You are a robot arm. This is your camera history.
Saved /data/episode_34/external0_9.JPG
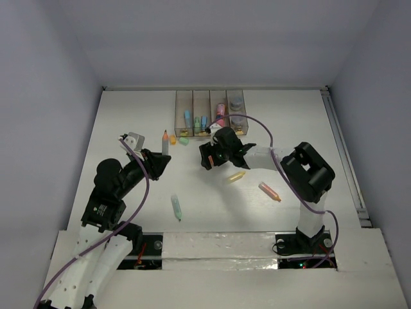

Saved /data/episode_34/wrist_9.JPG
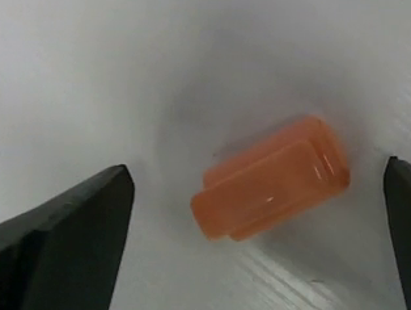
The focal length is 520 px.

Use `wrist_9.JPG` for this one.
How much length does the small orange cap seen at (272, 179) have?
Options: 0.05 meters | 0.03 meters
0.05 meters
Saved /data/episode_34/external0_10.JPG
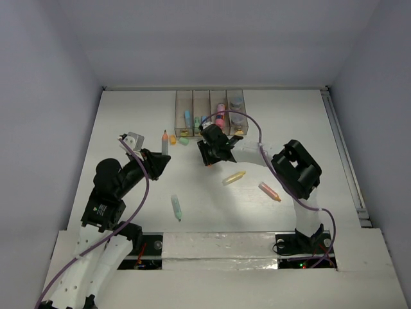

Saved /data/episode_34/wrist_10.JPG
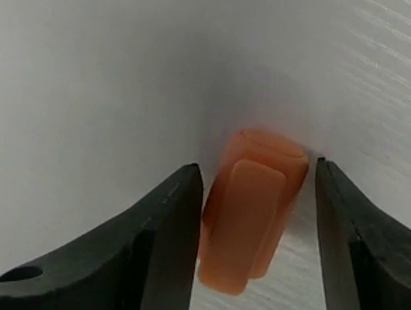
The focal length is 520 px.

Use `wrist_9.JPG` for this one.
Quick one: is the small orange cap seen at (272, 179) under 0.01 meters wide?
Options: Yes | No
No
